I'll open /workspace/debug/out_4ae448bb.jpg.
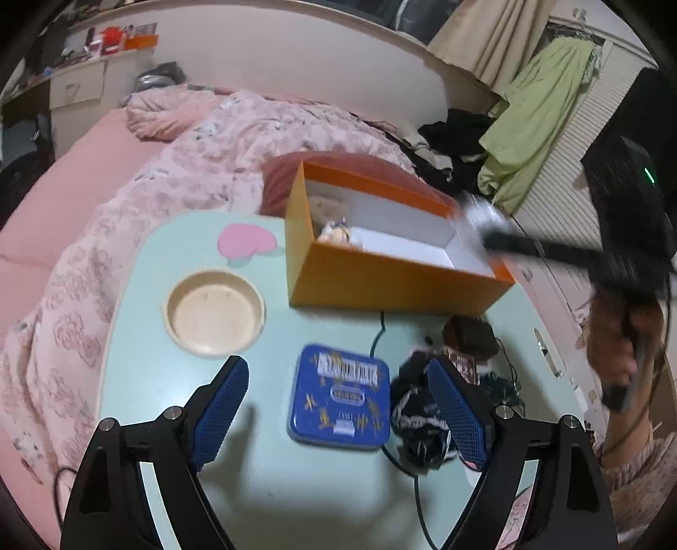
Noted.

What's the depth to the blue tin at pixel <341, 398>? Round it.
15 centimetres

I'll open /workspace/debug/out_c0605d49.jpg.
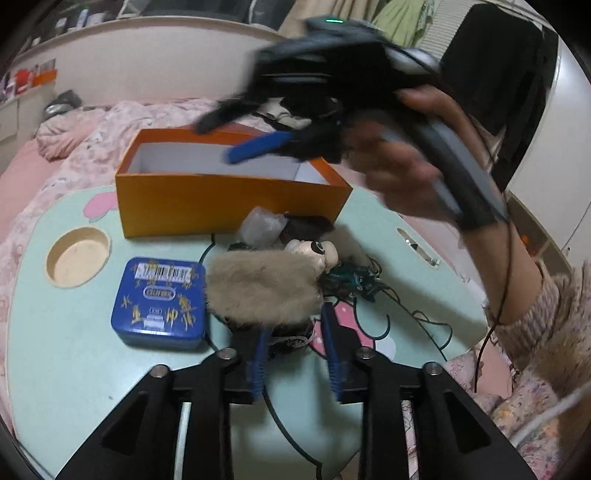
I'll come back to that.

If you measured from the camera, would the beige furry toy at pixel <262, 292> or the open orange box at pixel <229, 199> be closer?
The beige furry toy

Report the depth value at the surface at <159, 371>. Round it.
6 centimetres

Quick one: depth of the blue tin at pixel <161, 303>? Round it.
13 centimetres

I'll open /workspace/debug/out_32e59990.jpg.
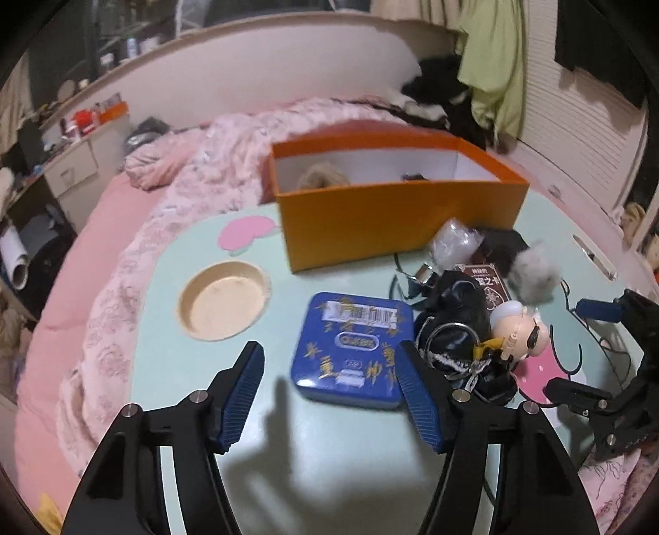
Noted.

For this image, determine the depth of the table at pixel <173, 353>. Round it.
15 centimetres

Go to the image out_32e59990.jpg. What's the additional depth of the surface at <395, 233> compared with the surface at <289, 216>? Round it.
3 centimetres

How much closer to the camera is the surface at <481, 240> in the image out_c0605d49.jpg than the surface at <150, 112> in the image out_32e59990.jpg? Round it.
76 centimetres

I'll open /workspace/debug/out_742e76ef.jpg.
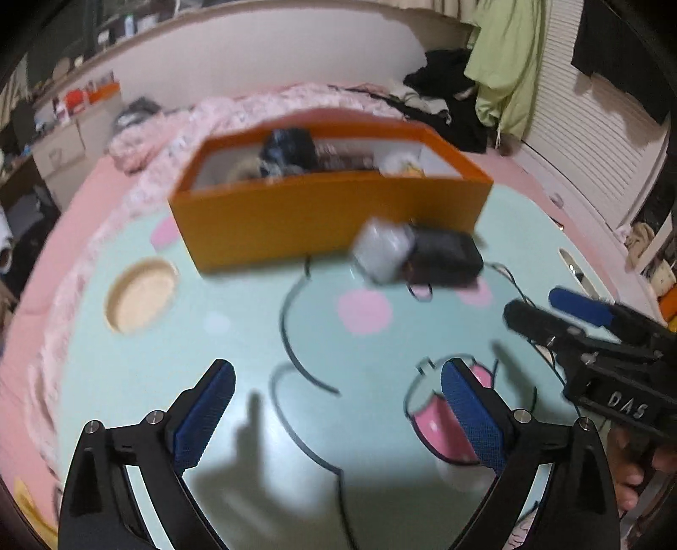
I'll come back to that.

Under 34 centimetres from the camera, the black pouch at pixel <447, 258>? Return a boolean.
True

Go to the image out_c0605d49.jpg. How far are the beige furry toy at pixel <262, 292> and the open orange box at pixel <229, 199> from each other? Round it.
12 centimetres

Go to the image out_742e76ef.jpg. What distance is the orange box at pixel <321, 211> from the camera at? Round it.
16 centimetres

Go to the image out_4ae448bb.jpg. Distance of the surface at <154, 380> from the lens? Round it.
13 centimetres

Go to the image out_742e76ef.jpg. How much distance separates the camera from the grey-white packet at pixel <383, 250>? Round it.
16 centimetres

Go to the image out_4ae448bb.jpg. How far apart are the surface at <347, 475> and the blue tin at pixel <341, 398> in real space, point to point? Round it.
6 centimetres

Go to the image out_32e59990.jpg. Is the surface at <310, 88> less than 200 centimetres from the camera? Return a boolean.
True

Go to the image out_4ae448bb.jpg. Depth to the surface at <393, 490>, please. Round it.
14 centimetres

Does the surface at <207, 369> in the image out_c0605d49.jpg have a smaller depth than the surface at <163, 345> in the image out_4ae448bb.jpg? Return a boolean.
True

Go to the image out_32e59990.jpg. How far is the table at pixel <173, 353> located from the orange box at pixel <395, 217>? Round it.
19 centimetres

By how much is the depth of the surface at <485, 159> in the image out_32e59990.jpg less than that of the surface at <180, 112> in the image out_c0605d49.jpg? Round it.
23 centimetres

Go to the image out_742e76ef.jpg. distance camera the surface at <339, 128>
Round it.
23 centimetres

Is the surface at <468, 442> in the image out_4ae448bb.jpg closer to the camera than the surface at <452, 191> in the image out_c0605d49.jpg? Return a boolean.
True

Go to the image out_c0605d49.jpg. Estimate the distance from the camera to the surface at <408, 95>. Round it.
10 centimetres

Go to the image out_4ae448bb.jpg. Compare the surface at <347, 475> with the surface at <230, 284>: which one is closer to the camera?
The surface at <347, 475>

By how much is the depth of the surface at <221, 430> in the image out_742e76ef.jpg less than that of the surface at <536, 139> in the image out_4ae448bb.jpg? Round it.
60 centimetres

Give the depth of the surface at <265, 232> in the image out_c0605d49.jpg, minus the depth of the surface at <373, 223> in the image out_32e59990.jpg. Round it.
3 centimetres

